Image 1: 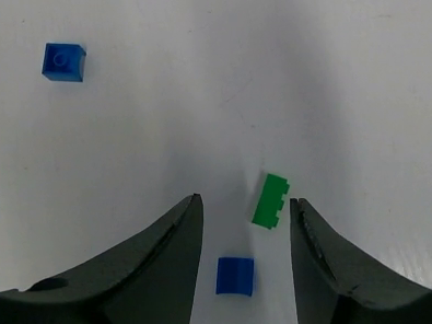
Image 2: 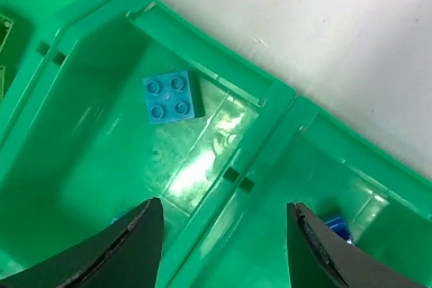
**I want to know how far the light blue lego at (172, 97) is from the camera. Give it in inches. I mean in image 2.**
11 inches.

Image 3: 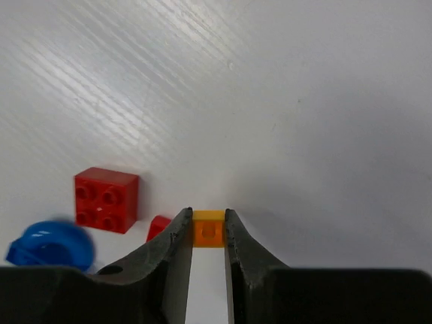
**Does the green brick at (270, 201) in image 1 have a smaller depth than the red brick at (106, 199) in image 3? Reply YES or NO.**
NO.

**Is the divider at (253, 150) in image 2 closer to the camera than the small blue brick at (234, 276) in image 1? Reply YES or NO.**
NO.

